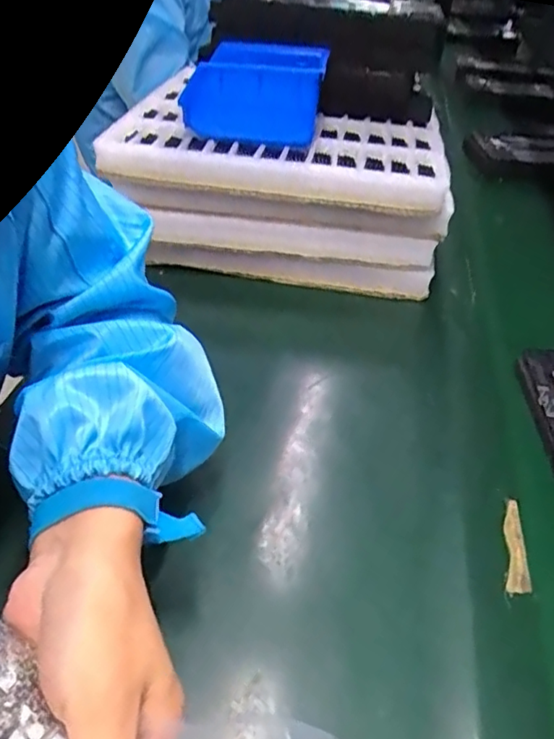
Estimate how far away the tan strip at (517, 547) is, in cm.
37.3
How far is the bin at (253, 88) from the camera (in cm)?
55.9
